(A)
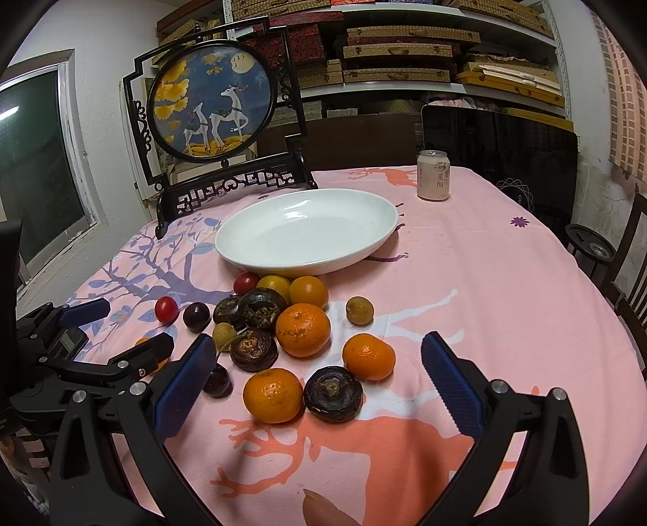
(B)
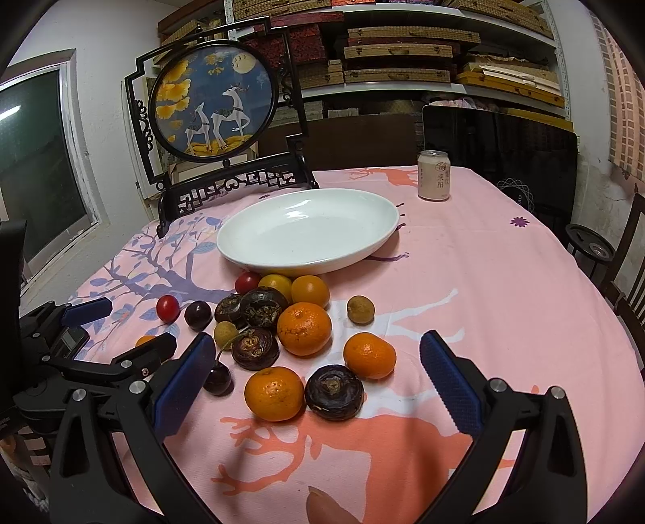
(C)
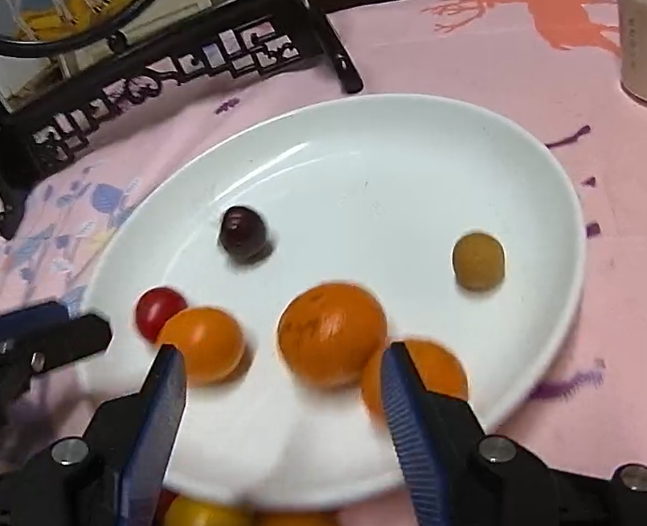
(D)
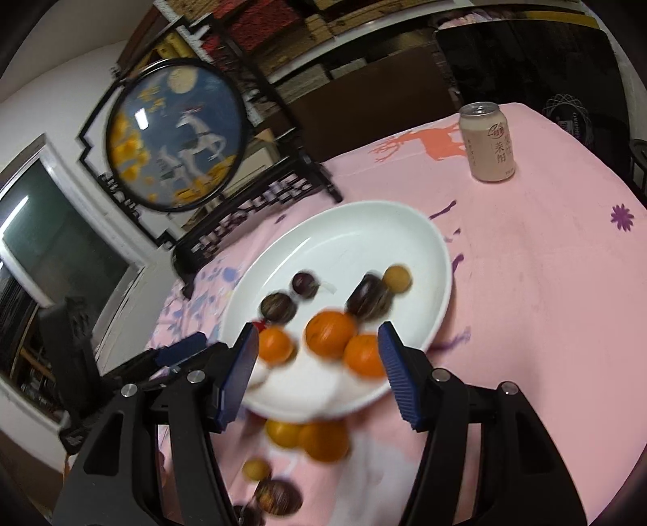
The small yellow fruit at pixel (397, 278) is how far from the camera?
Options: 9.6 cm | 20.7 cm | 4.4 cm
20.7 cm
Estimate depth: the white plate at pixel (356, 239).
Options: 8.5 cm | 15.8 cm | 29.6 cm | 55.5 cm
29.6 cm
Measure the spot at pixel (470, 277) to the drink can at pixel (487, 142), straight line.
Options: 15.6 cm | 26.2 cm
15.6 cm
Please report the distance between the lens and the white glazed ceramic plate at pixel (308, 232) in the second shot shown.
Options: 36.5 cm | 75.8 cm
36.5 cm
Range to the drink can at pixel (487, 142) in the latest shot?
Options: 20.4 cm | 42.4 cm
20.4 cm
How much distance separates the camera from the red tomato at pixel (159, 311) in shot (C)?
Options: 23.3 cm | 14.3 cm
23.3 cm
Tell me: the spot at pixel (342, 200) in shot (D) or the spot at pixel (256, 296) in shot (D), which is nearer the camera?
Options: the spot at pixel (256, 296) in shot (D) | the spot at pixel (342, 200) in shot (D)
the spot at pixel (256, 296) in shot (D)
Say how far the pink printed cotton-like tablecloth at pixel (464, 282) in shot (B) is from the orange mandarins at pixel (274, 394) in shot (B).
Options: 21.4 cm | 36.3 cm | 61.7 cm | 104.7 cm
21.4 cm
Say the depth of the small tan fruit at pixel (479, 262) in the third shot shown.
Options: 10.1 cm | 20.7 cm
20.7 cm
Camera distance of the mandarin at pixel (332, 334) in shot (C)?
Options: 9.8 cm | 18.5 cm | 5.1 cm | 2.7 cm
18.5 cm
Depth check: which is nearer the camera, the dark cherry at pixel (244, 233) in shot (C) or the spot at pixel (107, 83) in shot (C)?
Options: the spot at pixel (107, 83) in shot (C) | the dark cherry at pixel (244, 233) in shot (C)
the dark cherry at pixel (244, 233) in shot (C)
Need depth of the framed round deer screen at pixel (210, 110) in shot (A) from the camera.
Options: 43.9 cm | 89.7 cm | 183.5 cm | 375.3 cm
43.9 cm
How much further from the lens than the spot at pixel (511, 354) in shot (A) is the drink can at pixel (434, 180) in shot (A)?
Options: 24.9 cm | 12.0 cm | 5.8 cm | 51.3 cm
24.9 cm
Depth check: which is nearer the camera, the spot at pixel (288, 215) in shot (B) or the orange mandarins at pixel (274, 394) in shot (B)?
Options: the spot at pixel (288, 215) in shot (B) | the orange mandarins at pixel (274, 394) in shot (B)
the orange mandarins at pixel (274, 394) in shot (B)
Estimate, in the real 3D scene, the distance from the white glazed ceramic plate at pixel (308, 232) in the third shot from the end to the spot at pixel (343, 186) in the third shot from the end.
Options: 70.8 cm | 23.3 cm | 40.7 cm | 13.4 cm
23.3 cm
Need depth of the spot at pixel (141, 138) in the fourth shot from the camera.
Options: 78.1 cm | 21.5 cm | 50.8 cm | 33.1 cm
33.1 cm
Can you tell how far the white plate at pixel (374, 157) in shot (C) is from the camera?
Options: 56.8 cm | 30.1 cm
30.1 cm
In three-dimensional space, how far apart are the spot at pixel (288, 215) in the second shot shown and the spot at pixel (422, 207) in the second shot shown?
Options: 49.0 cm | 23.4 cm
23.4 cm
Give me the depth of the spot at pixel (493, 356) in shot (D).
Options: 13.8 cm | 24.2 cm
13.8 cm
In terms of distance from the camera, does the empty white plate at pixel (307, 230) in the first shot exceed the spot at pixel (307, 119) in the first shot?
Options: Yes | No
No
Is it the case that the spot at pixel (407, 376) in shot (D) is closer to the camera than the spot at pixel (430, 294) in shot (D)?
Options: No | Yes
Yes
